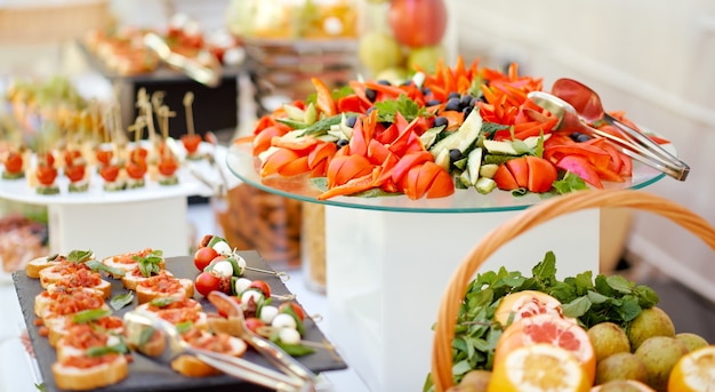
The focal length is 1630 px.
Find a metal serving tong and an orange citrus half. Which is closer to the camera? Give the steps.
Metal serving tong: at (626, 145), depth ≈ 192.5 cm
Orange citrus half: at (549, 336), depth ≈ 164.0 cm
Compare the depths: 164.0 < 192.5
Closer to the camera: orange citrus half
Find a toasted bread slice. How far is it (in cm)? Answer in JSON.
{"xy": [207, 344], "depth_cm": 158.3}
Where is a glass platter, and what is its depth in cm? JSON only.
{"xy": [404, 205], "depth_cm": 180.0}
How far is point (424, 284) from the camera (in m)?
1.91
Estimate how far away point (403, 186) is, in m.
1.84
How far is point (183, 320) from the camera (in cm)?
164.2
